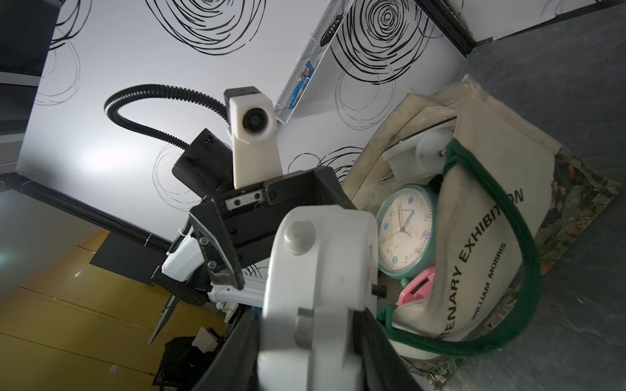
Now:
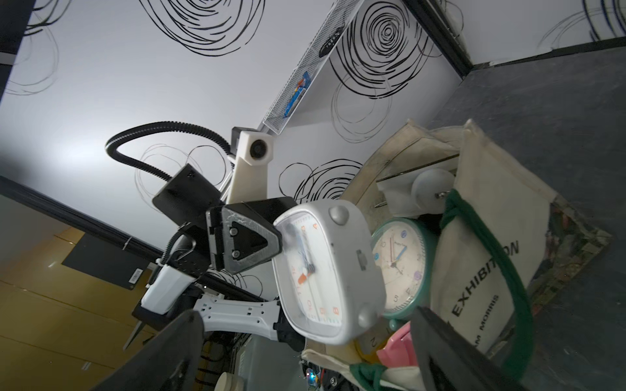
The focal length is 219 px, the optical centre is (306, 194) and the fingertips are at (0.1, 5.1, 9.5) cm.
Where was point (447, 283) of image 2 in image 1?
[451, 227]
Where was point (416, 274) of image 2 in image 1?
[424, 233]
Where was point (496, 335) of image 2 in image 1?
[506, 284]
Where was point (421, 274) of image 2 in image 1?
[429, 232]
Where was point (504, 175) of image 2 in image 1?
[505, 127]
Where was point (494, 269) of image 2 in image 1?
[499, 216]
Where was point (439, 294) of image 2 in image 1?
[445, 237]
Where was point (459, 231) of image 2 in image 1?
[461, 177]
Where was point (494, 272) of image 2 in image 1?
[499, 218]
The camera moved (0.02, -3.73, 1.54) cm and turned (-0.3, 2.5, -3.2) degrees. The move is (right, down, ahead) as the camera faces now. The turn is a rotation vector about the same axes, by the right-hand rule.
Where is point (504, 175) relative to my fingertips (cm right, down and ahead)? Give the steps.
In image 1: (505, 127)
Lens distortion: small, but non-square pixels can throw off triangulation
Depth by eye: about 22.1 cm
Right of the camera: about 20.1 cm
Down from the camera: about -1.8 cm
Offset = (right, down, depth) - fingertips = (20.1, -1.8, 22.1) - (0.1, 5.1, 9.5) = (20.0, -6.9, 12.6) cm
Between the fingers? no
